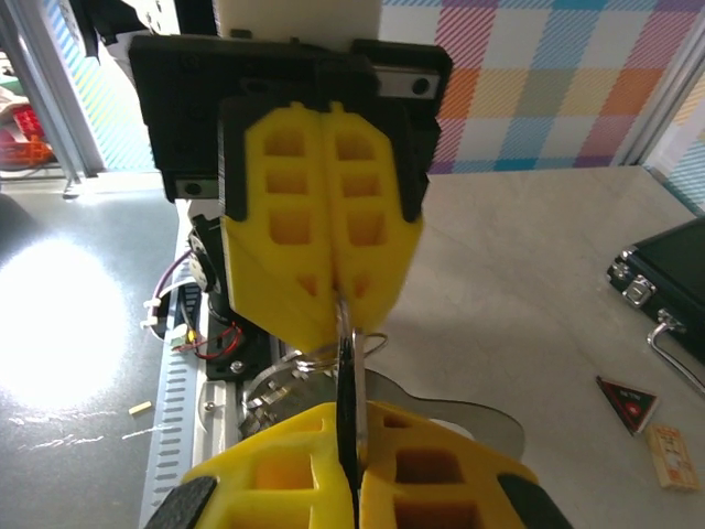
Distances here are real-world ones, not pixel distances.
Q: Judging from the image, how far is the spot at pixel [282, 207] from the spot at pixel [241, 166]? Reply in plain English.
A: Somewhere around 1.5 cm.
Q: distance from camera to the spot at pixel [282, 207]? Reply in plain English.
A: I'd estimate 10.3 cm.
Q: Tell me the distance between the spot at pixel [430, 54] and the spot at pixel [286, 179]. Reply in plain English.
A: Just about 7.5 cm.
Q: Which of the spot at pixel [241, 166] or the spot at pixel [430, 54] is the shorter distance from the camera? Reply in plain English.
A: The spot at pixel [241, 166], I think.
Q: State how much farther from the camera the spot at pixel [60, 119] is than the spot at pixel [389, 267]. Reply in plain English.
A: by 51.8 cm
